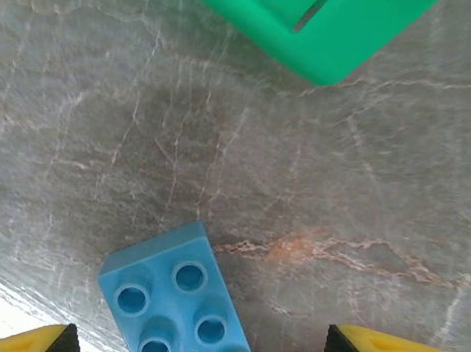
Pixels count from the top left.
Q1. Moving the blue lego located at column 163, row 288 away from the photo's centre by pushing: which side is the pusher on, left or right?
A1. right

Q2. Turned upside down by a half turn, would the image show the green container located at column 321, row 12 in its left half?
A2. yes

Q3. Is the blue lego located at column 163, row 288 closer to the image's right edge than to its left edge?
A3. no

